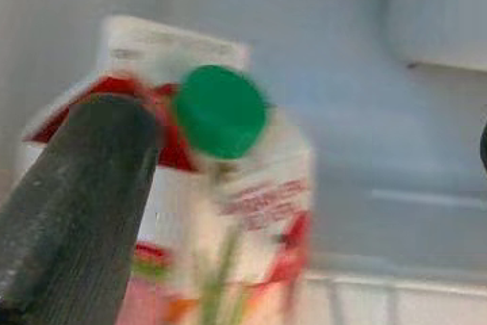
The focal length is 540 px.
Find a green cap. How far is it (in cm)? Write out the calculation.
Pixel: (221, 111)
Endpoints: (180, 89), (259, 134)
Apparent span = √((259 − 180)² + (134 − 89)²) = 91 px
Actual span ≈ 2.5 cm
Depth = focal length × actual span / apparent span = 540 × 2.5 / 91 = 14.8 cm
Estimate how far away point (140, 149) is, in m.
0.085
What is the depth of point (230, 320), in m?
0.147
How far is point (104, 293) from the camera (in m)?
0.073
